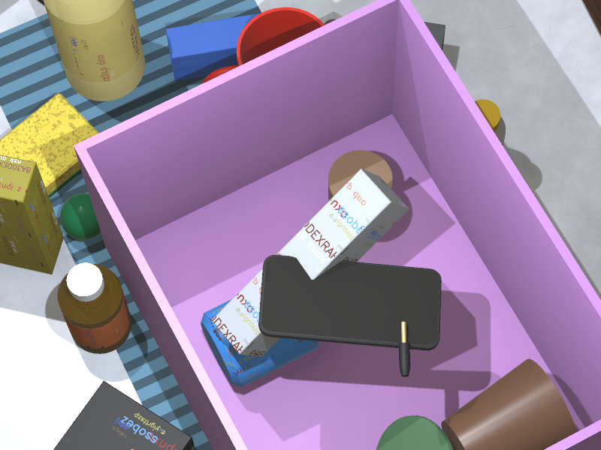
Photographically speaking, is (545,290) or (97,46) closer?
(545,290)

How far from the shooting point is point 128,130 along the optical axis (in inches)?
58.66

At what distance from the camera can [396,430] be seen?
5.169 feet

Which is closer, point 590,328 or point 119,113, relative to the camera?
point 590,328

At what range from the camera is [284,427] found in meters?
1.61

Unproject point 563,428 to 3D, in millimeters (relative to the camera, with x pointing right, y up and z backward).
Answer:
(217, -168, -1529)

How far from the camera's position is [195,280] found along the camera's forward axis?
65.69 inches

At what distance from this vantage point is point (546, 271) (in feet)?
4.91

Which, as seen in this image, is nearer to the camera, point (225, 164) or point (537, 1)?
point (225, 164)

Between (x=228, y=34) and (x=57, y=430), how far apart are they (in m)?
0.40

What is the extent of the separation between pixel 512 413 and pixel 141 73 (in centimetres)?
49.0

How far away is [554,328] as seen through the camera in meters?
1.55

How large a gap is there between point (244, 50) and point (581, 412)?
438 millimetres

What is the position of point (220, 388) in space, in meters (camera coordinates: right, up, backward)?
(-0.070, -0.143, -1.629)

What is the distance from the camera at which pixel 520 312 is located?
1.63 metres

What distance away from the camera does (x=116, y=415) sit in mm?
1598

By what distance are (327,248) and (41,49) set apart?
1.371 ft
